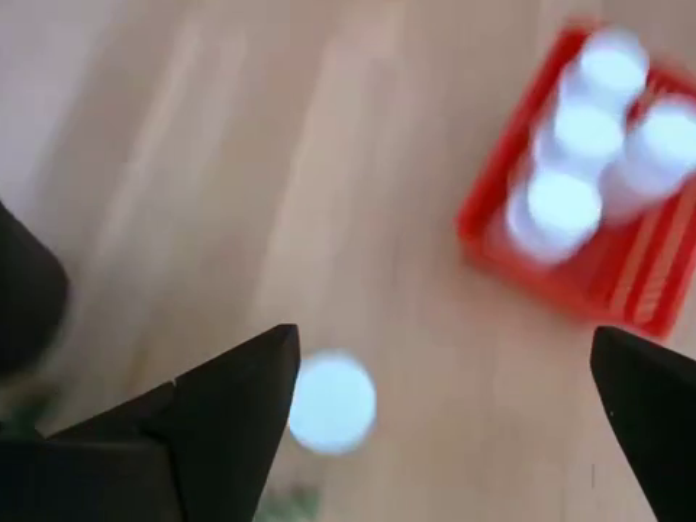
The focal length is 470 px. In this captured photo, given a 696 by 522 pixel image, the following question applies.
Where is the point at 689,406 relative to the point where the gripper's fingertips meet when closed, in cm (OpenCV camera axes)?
(3.4, 0.2, -4.0)

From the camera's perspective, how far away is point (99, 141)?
0.30m

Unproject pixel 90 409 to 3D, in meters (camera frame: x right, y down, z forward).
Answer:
(-0.132, 0.077, 0.251)

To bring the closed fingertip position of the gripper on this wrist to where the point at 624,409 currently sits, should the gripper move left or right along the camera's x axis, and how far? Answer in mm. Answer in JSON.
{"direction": "right", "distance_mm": 34}

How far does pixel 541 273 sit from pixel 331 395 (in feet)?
0.42

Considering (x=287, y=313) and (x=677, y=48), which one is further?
(x=677, y=48)

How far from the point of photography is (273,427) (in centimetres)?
9.7

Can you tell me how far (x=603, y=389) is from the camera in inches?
3.63

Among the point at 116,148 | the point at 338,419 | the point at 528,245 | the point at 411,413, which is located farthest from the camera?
the point at 116,148

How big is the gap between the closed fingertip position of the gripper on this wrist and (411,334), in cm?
16.1

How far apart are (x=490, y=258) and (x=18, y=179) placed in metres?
0.28

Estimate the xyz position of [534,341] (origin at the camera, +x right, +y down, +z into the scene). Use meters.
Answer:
(0.110, 0.047, 0.267)

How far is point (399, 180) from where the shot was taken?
0.973 feet

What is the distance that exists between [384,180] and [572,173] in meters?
0.12

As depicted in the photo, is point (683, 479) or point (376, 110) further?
point (376, 110)

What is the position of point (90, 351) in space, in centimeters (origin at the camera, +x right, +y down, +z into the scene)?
(-13.6, 4.8, 26.0)

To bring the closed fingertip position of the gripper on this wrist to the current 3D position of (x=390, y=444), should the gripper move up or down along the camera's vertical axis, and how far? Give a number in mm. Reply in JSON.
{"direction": "down", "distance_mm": 78}

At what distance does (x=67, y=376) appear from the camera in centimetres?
25.6

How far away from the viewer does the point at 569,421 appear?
253mm

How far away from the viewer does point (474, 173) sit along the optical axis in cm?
30.0

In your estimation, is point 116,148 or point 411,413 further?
point 116,148

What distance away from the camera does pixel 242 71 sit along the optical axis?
0.32 meters

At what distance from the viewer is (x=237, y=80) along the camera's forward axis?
1.036 feet

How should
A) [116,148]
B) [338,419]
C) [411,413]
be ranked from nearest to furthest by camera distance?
[338,419] → [411,413] → [116,148]

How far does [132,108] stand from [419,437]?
26.5 centimetres

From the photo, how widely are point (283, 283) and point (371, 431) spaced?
9.6 centimetres

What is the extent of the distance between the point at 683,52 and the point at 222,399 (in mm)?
420
